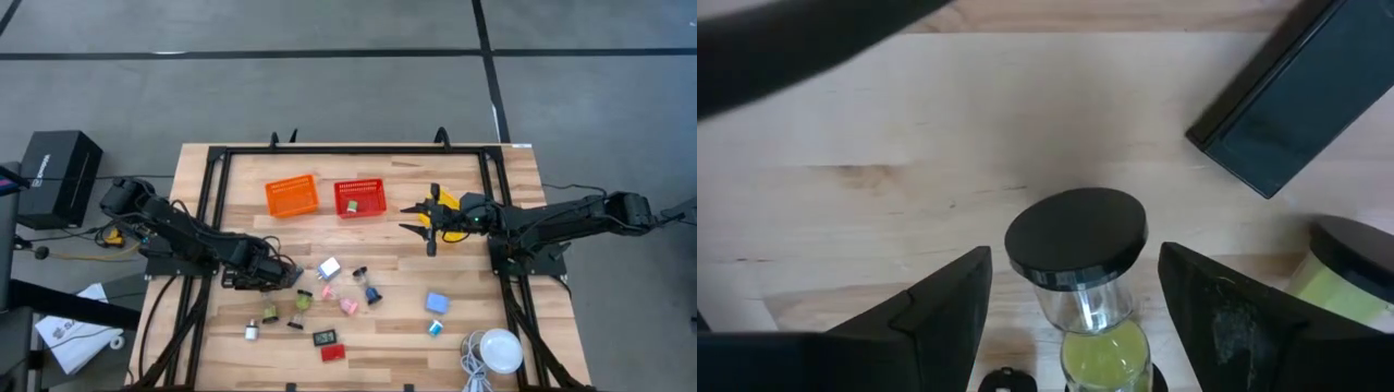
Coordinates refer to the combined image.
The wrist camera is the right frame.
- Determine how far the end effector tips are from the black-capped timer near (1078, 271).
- 1.6 centimeters
